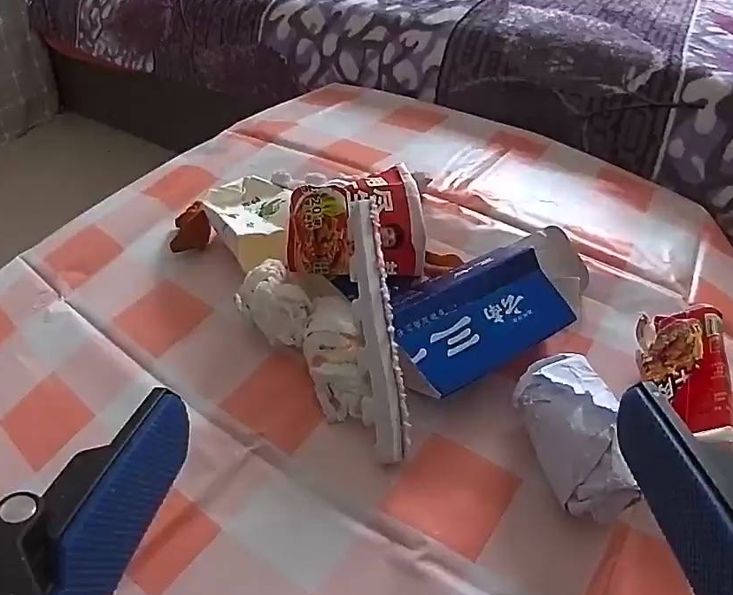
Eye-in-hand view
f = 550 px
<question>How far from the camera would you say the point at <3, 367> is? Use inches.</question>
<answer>Somewhere near 12.7 inches.</answer>
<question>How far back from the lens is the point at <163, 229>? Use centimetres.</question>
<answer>Estimated at 42.4 centimetres.</answer>
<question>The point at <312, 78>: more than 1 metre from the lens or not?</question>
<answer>no</answer>
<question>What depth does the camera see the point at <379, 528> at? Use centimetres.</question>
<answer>Roughly 25.3 centimetres from the viewpoint.</answer>
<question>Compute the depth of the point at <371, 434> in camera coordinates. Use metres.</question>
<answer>That's 0.294 metres.</answer>
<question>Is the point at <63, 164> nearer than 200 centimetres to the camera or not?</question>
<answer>yes</answer>
